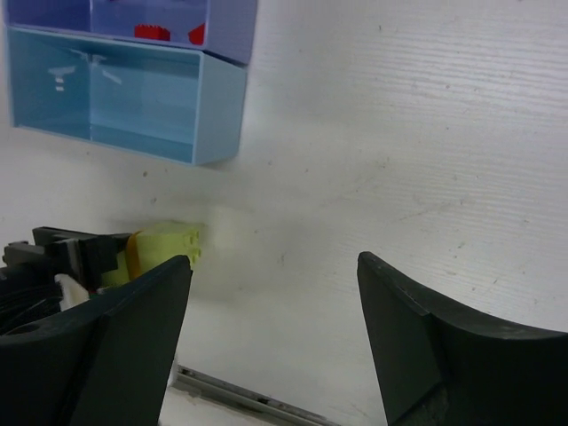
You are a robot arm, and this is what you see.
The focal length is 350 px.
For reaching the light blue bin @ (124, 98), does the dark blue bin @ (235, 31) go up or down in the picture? down
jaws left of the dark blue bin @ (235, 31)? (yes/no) no
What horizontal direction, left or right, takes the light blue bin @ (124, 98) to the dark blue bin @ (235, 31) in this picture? right
